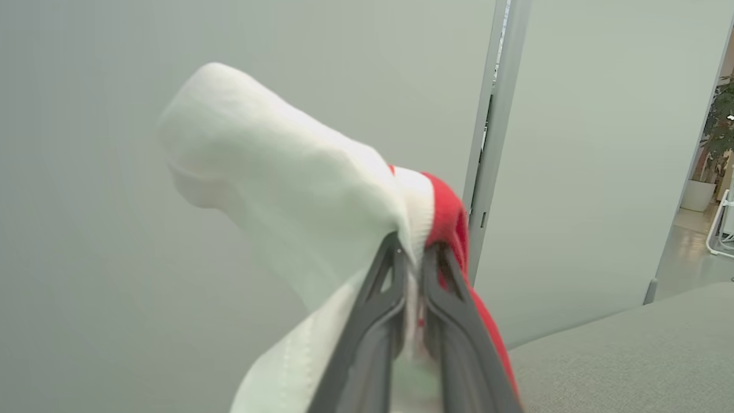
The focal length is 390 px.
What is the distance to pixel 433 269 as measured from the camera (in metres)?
0.09

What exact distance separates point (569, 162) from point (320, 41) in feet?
2.17

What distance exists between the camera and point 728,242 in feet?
10.36

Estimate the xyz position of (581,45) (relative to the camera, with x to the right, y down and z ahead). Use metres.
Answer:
(0.469, -0.353, 0.796)

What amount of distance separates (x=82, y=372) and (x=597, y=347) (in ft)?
2.38

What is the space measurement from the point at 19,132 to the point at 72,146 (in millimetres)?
46

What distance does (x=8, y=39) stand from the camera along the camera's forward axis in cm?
38.7

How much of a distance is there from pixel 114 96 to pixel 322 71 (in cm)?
24.9

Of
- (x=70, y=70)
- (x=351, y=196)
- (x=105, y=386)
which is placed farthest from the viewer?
(x=105, y=386)

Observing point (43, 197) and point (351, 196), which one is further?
point (43, 197)

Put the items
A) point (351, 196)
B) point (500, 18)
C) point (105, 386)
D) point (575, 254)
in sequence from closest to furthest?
1. point (351, 196)
2. point (105, 386)
3. point (500, 18)
4. point (575, 254)

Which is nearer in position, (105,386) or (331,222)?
(331,222)

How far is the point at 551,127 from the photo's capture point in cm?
81.7

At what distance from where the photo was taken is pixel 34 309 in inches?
18.12

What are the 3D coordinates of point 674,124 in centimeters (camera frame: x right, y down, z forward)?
(95.1, -25.6, 108.7)

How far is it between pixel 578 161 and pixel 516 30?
1.243 ft

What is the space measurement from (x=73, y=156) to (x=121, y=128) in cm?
5.8

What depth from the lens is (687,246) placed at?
3.05 meters

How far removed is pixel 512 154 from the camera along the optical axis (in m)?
0.78

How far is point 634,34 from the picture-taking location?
87.5cm

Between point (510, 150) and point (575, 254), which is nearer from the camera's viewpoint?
point (510, 150)

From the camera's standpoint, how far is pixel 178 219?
51.1 centimetres

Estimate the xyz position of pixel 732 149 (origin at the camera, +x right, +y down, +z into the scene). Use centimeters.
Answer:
(356.7, -57.3, 332.7)
